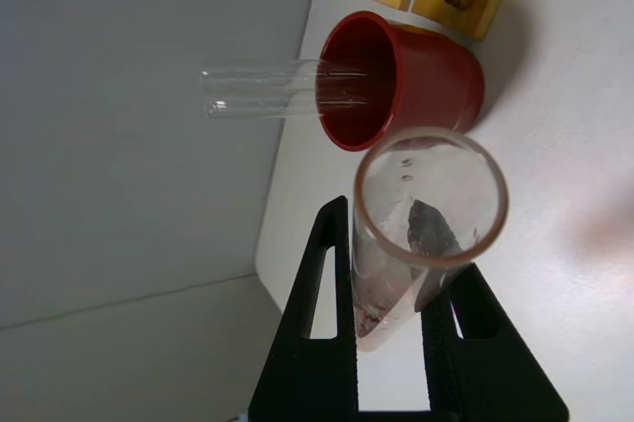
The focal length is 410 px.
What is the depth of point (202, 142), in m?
0.450
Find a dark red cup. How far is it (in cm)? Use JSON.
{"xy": [422, 87], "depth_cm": 23.4}
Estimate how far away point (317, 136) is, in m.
0.442
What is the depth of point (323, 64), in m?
0.274
